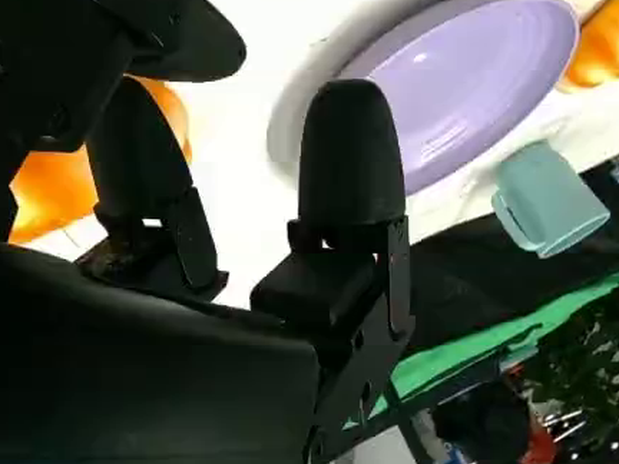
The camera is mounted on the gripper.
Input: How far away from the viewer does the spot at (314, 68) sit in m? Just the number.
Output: 0.279
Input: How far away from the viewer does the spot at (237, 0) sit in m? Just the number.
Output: 0.220
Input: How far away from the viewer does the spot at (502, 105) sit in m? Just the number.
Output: 0.395
